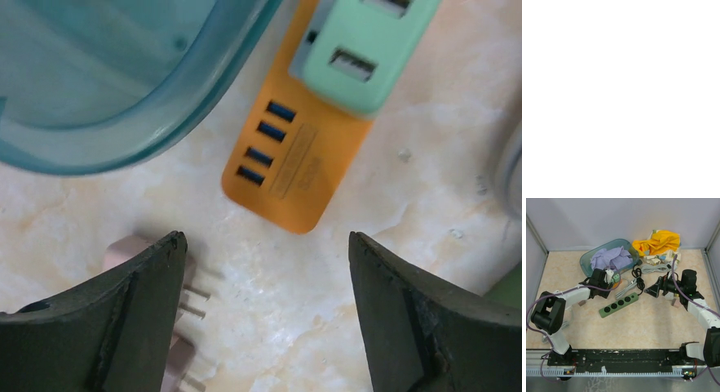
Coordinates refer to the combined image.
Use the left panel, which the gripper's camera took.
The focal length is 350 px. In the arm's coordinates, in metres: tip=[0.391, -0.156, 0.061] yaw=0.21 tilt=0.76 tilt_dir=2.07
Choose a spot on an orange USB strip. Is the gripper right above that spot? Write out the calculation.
Orange USB strip: pixel (308, 163)
Going straight down, the gripper lands at: (287, 220)
Gap right in the picture ~ 0.016 m
Gap up in the picture ~ 0.032 m
Picture right, in the arm's axes = (cos(yaw), sin(yaw)) = (cos(0.21), sin(0.21)) = (0.978, 0.208)
Picture up, in the arm's axes = (-sin(yaw), cos(yaw)) = (-0.208, 0.978)
Move = gap right * picture right + gap up * picture up = 0.016 * (0.978, 0.208) + 0.032 * (-0.208, 0.978) = (0.009, 0.035) m
New position = tip + move = (0.391, -0.156) + (0.009, 0.035) = (0.400, -0.121) m
Length of the move = sqrt(0.009**2 + 0.035**2) = 0.036 m
Lined up (within 0.02 m)? 0.036 >= 0.02, so no
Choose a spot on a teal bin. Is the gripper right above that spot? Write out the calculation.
Teal bin: pixel (78, 107)
Going straight down, the gripper lands at: (287, 220)
Gap right in the picture ~ -0.123 m
Gap up in the picture ~ 0.062 m
Picture right, in the arm's axes = (cos(yaw), sin(yaw)) = (cos(0.21), sin(0.21)) = (0.978, 0.208)
Picture up, in the arm's axes = (-sin(yaw), cos(yaw)) = (-0.208, 0.978)
Move = gap right * picture right + gap up * picture up = -0.123 * (0.978, 0.208) + 0.062 * (-0.208, 0.978) = (-0.133, 0.035) m
New position = tip + move = (0.391, -0.156) + (-0.133, 0.035) = (0.258, -0.121) m
Length of the move = sqrt((-0.133)**2 + 0.035**2) = 0.138 m
Lined up (within 0.02 m)? 0.138 >= 0.02, so no
